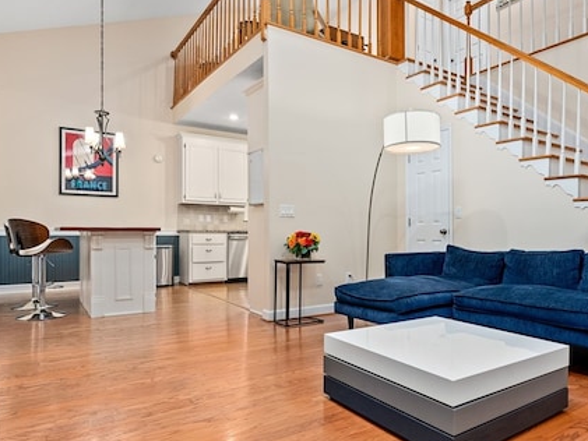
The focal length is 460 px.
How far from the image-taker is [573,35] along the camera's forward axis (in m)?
4.82

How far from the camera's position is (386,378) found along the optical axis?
2.18 meters

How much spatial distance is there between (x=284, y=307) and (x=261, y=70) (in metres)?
2.63

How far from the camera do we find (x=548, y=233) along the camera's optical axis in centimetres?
401

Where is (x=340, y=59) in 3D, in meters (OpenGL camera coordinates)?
(0.54, 1.85, -5.27)

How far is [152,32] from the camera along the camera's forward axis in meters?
7.99

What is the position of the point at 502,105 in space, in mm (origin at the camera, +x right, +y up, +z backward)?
(2367, 1311, -5017)

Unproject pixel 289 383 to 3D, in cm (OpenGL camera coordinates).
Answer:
(-2, -100, -290)

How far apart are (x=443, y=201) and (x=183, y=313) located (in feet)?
10.4

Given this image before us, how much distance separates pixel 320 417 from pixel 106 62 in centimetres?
699

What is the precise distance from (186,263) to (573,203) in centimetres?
584

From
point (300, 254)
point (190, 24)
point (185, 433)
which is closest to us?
point (185, 433)

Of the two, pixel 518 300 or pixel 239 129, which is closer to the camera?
pixel 518 300

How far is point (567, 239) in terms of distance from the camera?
3.85 meters

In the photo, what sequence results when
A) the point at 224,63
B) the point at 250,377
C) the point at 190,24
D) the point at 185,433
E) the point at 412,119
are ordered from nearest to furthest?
the point at 185,433, the point at 250,377, the point at 412,119, the point at 224,63, the point at 190,24

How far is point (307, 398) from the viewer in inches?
104

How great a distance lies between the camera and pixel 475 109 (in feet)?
15.4

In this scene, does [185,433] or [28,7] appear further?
[28,7]

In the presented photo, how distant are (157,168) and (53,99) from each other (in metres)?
1.70

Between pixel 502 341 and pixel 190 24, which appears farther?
pixel 190 24

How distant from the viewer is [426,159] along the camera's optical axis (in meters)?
5.34

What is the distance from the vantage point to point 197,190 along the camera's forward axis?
7.93 meters

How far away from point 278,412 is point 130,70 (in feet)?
22.5
